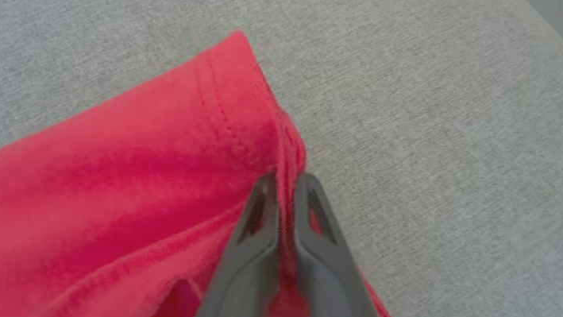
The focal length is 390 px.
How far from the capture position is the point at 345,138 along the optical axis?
173mm

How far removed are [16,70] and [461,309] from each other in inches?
8.65

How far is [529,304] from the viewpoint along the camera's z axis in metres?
0.149

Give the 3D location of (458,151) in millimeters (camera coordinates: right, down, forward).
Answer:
(79, -3, 170)

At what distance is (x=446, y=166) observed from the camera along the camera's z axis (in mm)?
168

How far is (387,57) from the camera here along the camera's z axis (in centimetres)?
18.7

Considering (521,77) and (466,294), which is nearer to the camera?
(466,294)

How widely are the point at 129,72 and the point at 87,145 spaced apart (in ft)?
0.151

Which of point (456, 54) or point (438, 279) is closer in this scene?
point (438, 279)

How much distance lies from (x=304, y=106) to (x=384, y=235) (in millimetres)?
66

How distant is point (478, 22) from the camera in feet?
0.643

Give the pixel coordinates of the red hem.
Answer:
(222,97)

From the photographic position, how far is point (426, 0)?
0.200 m

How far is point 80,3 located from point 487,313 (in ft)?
0.760

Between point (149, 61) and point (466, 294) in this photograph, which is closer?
point (466, 294)

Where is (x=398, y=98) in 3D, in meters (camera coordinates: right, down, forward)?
(0.055, -0.028, 0.179)

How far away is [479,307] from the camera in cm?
15.0

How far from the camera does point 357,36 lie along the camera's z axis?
0.191m
